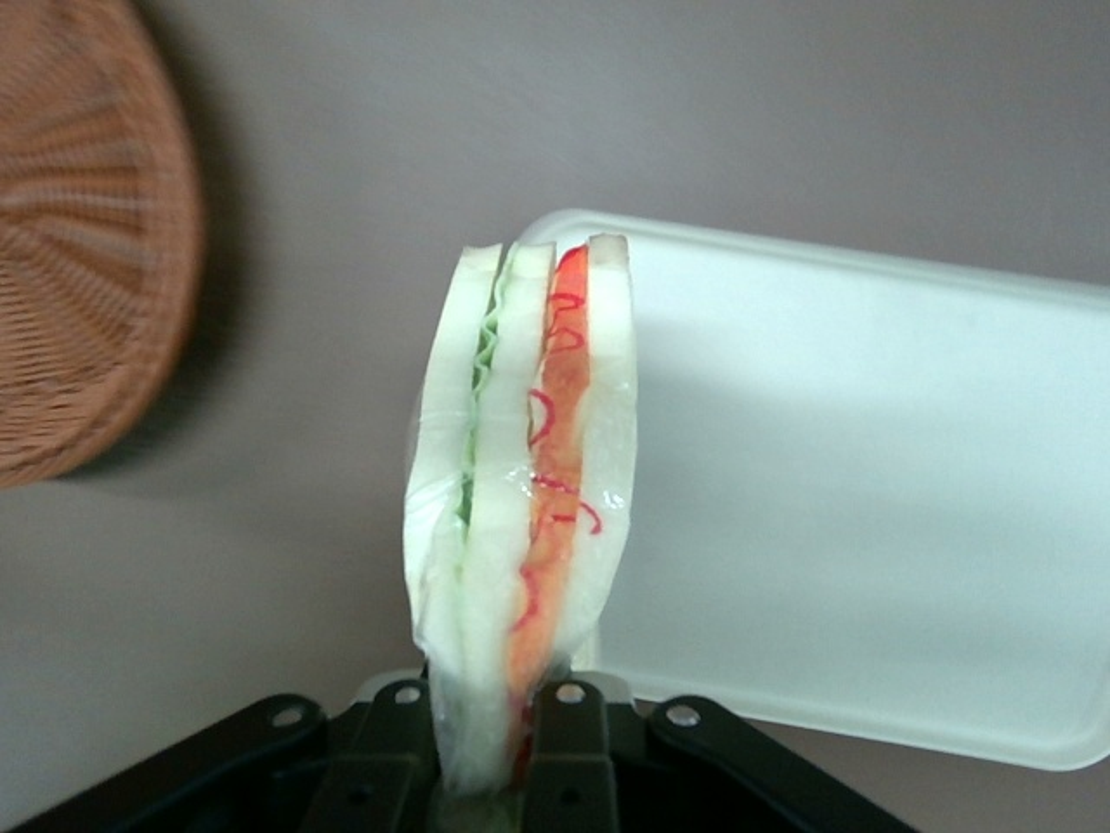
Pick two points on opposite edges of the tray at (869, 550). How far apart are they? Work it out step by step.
Actual size ≈ 27.3 cm
Opposite edges: (782, 720), (851, 252)
Apparent size = √((851 − 782)² + (720 − 252)²) = 473 px
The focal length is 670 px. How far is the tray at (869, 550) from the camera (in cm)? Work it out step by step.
Depth = focal length × actual size / apparent size = 670 × 27.3 / 473 = 38.7 cm
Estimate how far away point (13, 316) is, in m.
0.358
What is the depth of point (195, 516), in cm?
39.9
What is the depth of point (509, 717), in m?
0.122
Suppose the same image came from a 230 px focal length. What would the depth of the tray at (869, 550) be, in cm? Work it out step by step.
Depth = focal length × actual size / apparent size = 230 × 27.3 / 473 = 13.3 cm
